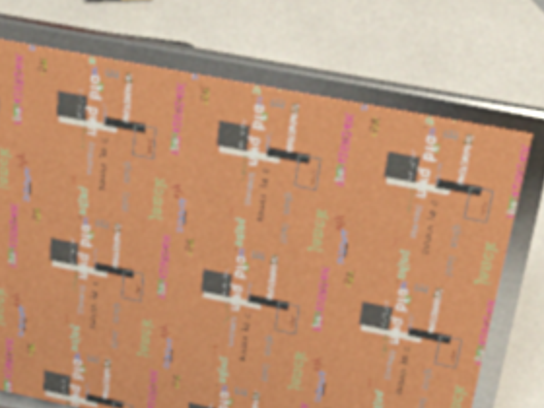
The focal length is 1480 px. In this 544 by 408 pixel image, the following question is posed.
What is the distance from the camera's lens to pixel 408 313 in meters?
0.632

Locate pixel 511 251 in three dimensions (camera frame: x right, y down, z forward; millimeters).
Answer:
(97, 20, 611)

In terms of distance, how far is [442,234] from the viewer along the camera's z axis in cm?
61.3

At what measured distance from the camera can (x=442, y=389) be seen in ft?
2.112

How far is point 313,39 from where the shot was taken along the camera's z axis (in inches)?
37.69

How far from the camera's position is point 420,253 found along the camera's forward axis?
61.9cm

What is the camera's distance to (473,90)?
92.5cm

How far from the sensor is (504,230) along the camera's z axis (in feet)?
1.991

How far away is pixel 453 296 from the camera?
624mm

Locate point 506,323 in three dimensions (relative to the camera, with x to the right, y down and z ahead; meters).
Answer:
(0.097, 0.050, 0.625)

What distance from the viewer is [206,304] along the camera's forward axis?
65.0 cm
